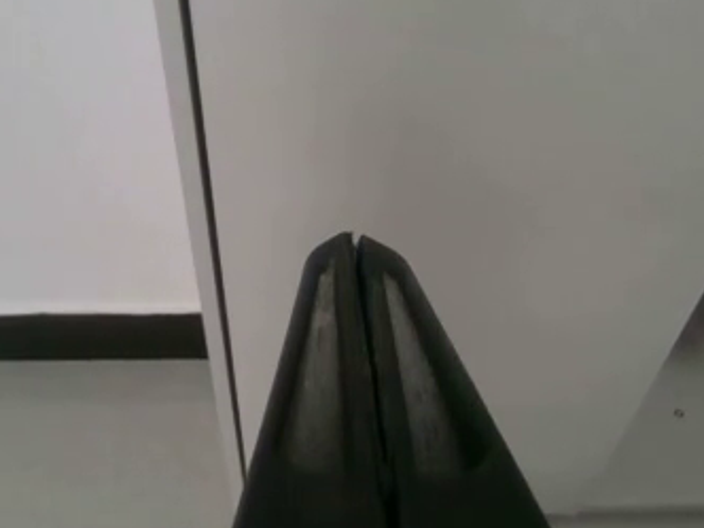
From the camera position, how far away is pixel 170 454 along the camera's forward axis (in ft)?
2.076

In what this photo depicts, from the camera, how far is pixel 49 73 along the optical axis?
50.4 cm

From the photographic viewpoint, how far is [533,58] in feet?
0.802

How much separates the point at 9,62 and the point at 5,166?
9.5 centimetres

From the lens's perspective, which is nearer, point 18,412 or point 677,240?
point 677,240

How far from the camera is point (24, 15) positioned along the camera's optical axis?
47.5cm

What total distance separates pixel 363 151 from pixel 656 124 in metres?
0.107

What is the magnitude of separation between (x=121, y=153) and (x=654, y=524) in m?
0.533

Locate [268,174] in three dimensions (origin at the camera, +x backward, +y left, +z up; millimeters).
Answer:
(-266, 33, 34)

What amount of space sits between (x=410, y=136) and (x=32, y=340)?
55.1 centimetres

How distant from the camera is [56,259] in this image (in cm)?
62.3

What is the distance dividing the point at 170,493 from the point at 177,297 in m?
0.181

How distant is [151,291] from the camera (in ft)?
2.145

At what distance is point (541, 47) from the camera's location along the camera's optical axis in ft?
0.793

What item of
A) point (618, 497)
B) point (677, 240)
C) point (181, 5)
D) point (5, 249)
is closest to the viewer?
point (181, 5)

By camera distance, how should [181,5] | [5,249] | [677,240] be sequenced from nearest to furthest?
1. [181,5]
2. [677,240]
3. [5,249]

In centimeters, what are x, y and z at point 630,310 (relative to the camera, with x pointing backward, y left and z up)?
(-33.5, -12.9, -2.2)

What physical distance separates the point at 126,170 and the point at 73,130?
0.170ft

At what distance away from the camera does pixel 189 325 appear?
0.675m

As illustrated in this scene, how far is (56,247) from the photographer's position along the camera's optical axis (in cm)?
61.1

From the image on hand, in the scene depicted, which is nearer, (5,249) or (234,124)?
(234,124)

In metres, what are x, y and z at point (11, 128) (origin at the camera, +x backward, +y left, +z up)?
(-0.531, 0.268, 0.107)

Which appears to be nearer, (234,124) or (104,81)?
(234,124)
